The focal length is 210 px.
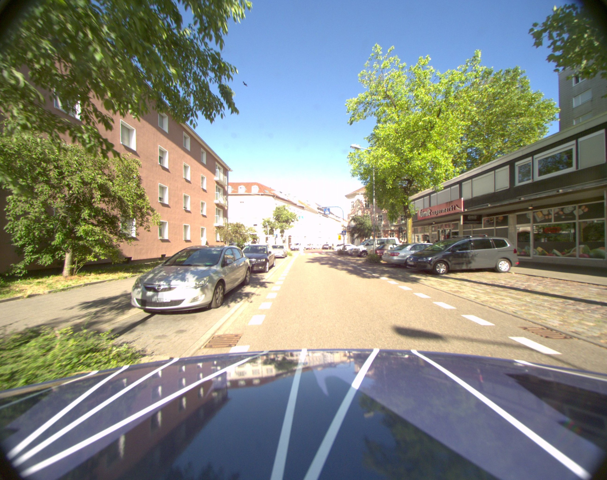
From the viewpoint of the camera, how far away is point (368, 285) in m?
8.26

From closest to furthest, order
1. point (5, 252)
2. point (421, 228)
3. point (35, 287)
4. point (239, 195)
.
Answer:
point (35, 287) < point (5, 252) < point (421, 228) < point (239, 195)

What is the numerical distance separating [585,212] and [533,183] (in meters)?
3.14

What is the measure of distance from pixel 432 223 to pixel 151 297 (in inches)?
1020

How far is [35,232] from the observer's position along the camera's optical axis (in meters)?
7.16

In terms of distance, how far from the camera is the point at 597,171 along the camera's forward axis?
10.1 meters

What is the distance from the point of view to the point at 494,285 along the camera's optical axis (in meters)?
7.93

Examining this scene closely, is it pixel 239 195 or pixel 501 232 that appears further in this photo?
pixel 239 195

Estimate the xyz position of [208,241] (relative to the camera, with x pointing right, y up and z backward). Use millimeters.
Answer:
(-10825, 151, -23935)

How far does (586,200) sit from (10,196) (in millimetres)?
24643

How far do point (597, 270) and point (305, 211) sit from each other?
183ft

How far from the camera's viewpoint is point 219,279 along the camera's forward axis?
537cm

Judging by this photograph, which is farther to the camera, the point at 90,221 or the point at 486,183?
the point at 486,183

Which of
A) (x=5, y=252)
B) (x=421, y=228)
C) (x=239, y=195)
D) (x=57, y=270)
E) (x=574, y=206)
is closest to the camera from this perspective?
(x=5, y=252)

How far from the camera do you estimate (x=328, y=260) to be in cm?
1877

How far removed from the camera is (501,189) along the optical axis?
1509cm

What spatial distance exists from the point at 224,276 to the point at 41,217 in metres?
6.63

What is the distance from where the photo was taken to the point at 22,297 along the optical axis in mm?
5849

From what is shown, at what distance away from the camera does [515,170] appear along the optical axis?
13996mm

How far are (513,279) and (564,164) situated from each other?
1201 cm

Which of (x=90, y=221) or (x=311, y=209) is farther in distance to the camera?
(x=311, y=209)

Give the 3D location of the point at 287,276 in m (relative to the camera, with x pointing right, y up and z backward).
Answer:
(-0.87, -1.67, -10.57)

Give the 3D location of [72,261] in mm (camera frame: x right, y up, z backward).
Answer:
(-8778, -729, -8055)
